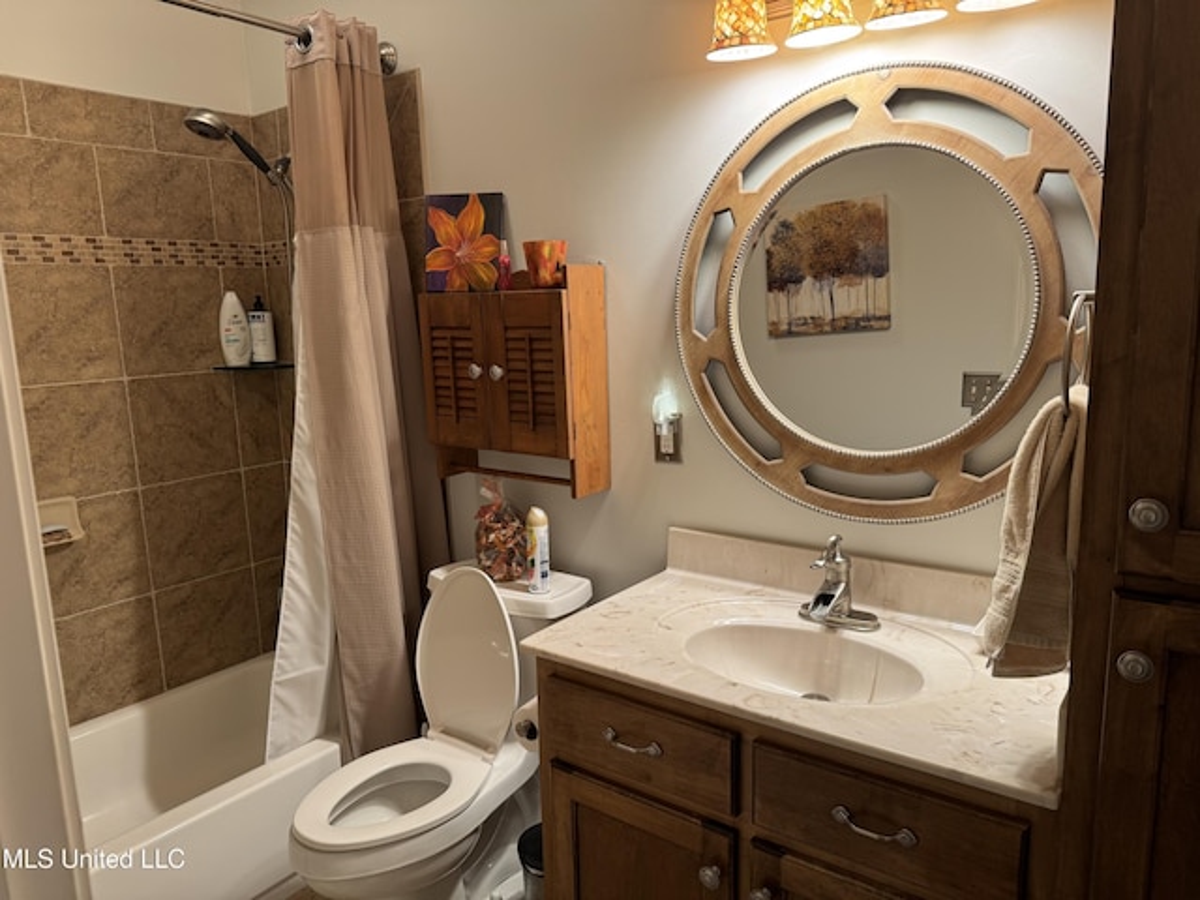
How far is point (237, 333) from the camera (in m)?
2.672
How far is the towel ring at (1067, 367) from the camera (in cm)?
106.6
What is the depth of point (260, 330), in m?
2.732
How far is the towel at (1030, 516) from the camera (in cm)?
111.1
